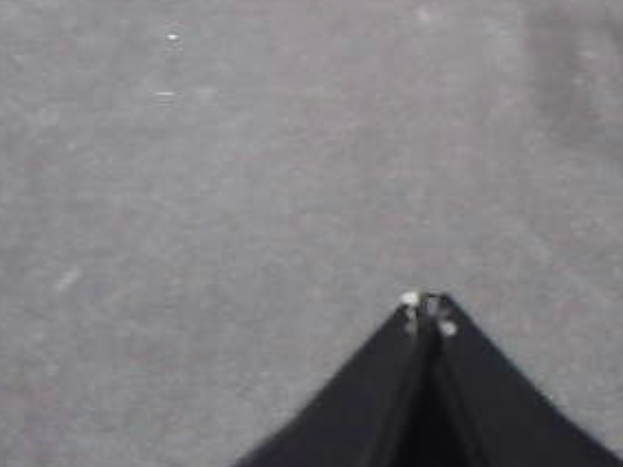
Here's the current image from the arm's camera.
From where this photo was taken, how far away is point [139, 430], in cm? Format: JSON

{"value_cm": 27.7}

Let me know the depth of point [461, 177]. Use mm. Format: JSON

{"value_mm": 354}

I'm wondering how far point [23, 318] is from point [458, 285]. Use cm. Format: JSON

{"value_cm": 13.1}

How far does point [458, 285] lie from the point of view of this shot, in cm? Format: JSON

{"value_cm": 31.0}

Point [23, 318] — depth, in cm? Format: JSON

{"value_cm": 31.5}

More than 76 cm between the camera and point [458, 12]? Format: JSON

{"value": false}

